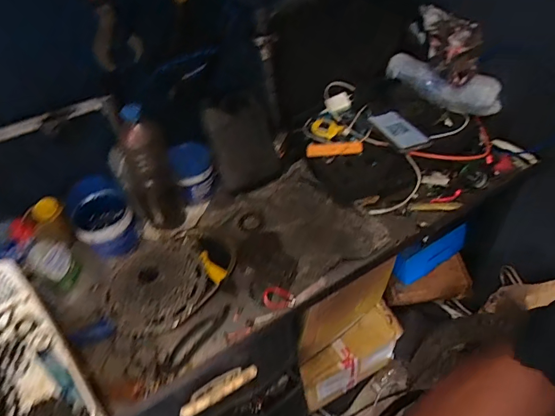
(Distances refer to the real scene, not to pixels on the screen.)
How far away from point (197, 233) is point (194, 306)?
164 millimetres

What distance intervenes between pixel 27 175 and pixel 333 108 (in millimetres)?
645

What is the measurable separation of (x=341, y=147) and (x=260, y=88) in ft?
0.679

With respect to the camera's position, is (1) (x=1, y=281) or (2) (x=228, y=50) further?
(2) (x=228, y=50)

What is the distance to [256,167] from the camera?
0.852m

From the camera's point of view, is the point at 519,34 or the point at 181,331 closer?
the point at 181,331

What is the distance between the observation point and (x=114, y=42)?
2.168 ft

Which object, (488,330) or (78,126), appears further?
(488,330)

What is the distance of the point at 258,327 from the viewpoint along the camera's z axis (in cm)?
65.4

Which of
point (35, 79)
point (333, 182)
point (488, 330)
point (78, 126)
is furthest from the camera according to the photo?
point (488, 330)

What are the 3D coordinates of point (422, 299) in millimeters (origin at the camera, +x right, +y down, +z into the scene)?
(394, 249, 1113)

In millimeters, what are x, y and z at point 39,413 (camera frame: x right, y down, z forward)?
(-323, 279, 558)

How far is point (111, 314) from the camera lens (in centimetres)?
66.5

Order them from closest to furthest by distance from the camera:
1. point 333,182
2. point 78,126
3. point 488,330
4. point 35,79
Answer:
point 35,79, point 78,126, point 333,182, point 488,330

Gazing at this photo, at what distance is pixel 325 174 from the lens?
32.38 inches

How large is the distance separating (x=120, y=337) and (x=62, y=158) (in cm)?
33.0

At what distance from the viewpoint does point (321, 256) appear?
72.8 cm

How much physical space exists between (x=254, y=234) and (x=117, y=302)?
26.3 cm

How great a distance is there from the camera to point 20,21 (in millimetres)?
588

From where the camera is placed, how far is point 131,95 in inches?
27.96

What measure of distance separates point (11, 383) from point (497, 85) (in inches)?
38.99

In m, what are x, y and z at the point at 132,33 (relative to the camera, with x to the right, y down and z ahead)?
(-0.236, -0.285, 0.663)

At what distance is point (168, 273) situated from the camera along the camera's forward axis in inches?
26.74
